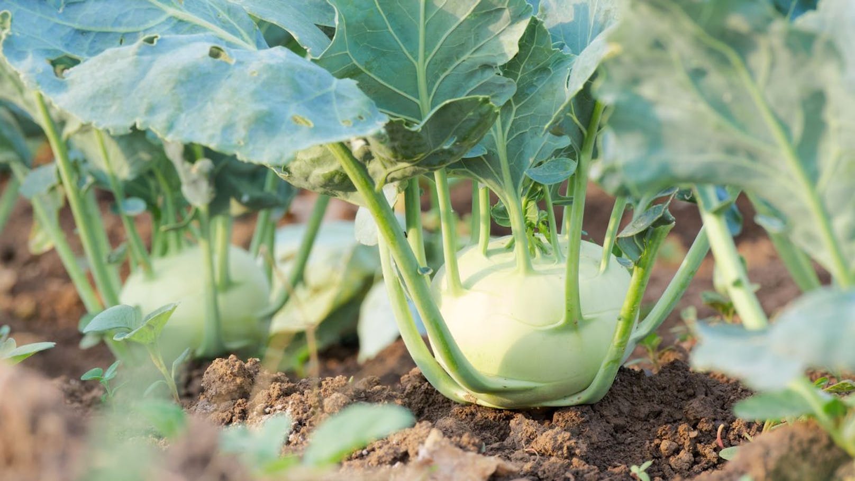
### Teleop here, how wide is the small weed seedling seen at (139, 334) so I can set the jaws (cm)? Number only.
4.3

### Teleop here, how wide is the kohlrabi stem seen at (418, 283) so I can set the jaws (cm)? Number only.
0.9

